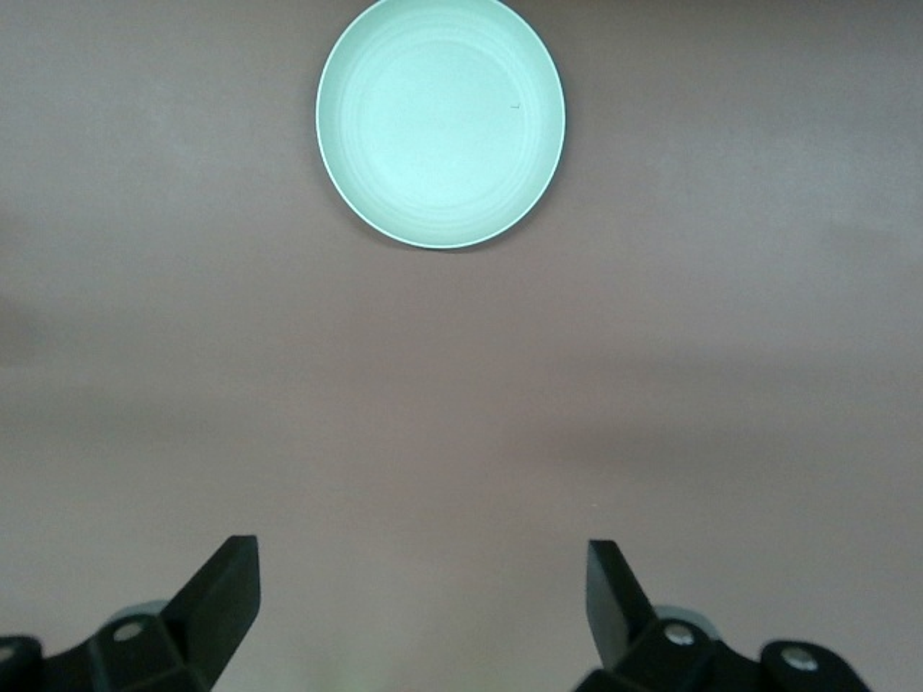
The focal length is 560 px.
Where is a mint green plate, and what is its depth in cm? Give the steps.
Pixel: (440, 97)
Edge pixels: (316, 123), (564, 123)
Apparent size = 564 - 316 = 248 px
True size ≈ 22.6 cm
Distance = focal length × true size / apparent size = 560 × 22.6 / 248 = 51.0 cm
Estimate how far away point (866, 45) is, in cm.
51.5
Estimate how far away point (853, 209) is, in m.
0.546
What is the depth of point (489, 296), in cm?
56.1
